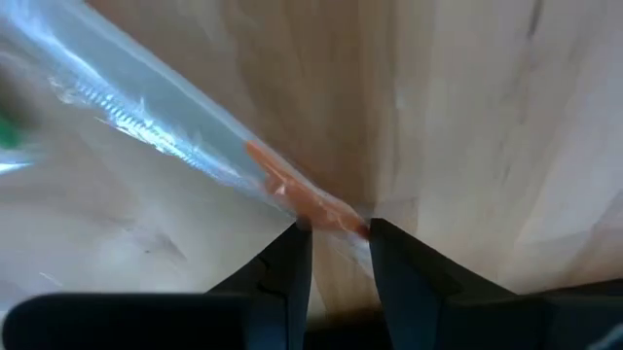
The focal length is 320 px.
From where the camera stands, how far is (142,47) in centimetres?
6.7

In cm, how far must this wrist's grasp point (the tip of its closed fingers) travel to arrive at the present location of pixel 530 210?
7.3

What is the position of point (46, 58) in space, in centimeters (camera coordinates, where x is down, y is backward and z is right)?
(-2.5, -6.6, -5.6)

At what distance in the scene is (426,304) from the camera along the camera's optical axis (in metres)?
0.07

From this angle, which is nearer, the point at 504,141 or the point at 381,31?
the point at 381,31

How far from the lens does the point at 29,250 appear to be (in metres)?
0.11

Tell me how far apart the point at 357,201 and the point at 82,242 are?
96mm

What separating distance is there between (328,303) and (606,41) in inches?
5.46

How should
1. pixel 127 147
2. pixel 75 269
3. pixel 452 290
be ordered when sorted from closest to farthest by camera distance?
1. pixel 452 290
2. pixel 127 147
3. pixel 75 269

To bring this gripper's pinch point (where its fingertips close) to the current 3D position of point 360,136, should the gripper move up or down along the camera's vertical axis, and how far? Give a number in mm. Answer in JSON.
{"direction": "up", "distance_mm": 29}

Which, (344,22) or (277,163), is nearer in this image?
(344,22)

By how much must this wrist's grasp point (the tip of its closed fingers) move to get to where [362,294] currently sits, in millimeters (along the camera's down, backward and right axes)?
(38, -42, 14)

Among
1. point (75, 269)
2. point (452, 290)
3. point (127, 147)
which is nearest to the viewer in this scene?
point (452, 290)

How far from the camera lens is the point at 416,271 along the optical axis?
0.226ft

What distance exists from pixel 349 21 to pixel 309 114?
0.079 feet

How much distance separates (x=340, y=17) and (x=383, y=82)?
1.9cm

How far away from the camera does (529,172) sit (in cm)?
10.4

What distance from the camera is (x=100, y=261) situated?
0.12 metres

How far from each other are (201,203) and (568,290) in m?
0.20

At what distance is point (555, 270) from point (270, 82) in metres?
0.17

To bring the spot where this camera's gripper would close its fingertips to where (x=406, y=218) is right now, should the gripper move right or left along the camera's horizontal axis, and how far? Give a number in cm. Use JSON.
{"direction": "right", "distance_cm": 2.4}

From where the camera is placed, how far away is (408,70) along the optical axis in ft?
0.25

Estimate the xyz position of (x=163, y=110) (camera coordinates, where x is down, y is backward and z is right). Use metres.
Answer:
(-0.016, -0.077, -0.036)

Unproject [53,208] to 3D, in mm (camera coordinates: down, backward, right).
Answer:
(10, -96, -79)

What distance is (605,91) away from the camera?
0.278ft

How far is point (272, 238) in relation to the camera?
11.6 centimetres
